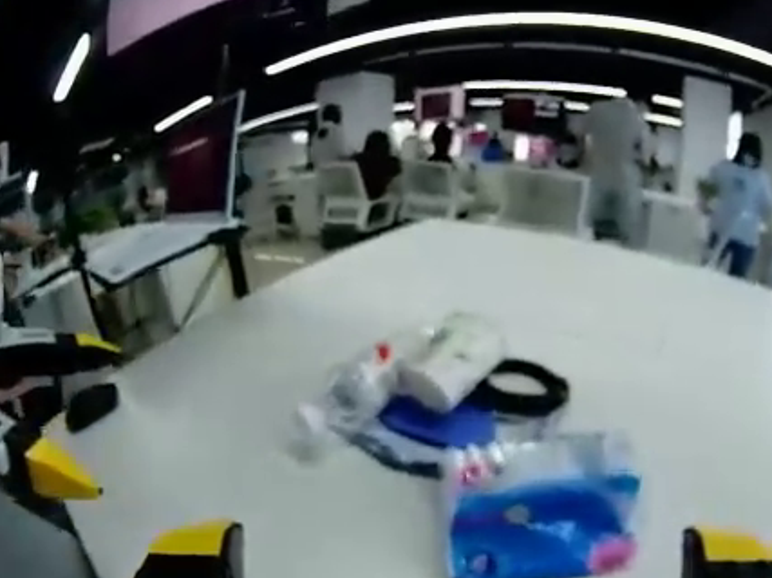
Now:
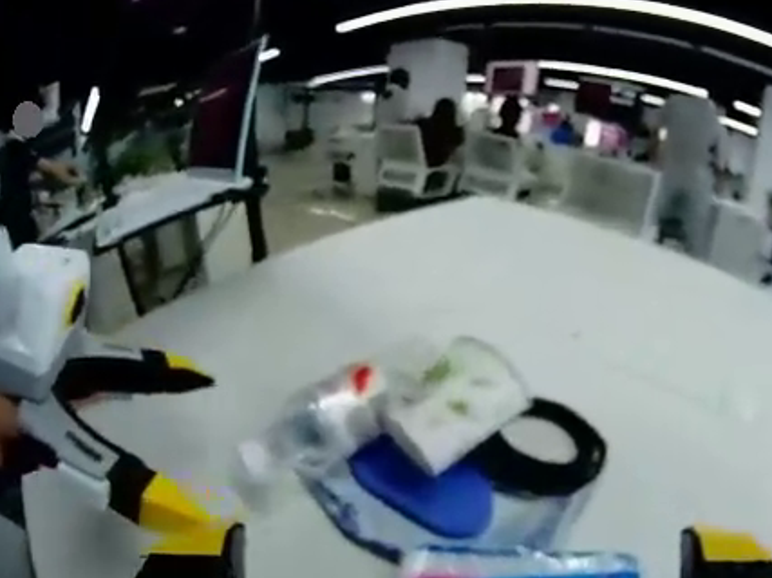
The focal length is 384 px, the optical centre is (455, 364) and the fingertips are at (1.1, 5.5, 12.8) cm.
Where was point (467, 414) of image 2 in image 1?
[467, 360]
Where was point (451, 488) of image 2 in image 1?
[460, 421]
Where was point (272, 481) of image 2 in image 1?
[319, 440]
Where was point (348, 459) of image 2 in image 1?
[377, 415]
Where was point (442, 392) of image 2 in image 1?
[446, 348]
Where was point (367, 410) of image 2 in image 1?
[391, 373]
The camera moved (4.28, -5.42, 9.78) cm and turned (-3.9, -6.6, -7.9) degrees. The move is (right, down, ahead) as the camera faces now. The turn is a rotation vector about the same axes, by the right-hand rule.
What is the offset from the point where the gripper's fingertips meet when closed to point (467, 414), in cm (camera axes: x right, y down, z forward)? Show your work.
In image 1: (467, 360)
Lens distortion: small
With the camera's turn undone = (467, 360) rotated by (3.9, 6.6, 7.9) degrees = (514, 338)
Parallax in y = 338 - 414 = -76 px
Pixels from centre = 338 - 364 = -26 px
Depth = (focal length · move down - pixels from centre · move ahead) / parallax = (384 · (-5.42) - (-26) · 9.78) / (-76) = (-2081.28 - (-254.28)) / (-76) = -1827 / (-76) = 24.0 cm
Right of the camera = (x - centre x) · depth / focal length = (467 - 455) · 24.0 / 384 = 0.8 cm
Down from the camera = (y - centre y) · depth / focal length = (414 - 364) · 24.0 / 384 = 3.1 cm
From the fingertips = (right, down, depth) - fingertips = (0.8, 3.1, 24.0) - (1.1, 5.5, 12.8) = (-0.3, -2.4, 11.2) cm
If I closed now, would that point be between the fingertips? no
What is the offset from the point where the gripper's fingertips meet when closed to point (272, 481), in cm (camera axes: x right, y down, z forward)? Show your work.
In image 1: (319, 440)
Lens distortion: too large to triangulate
Depth by eye ≈ 25.6 cm
Right of the camera ≈ -13.8 cm
Down from the camera ≈ 8.8 cm
From the fingertips = (right, down, depth) - fingertips = (-13.8, 8.8, 25.6) - (1.1, 5.5, 12.8) = (-14.9, 3.3, 12.8) cm
If I closed now, would that point be between the fingertips? no
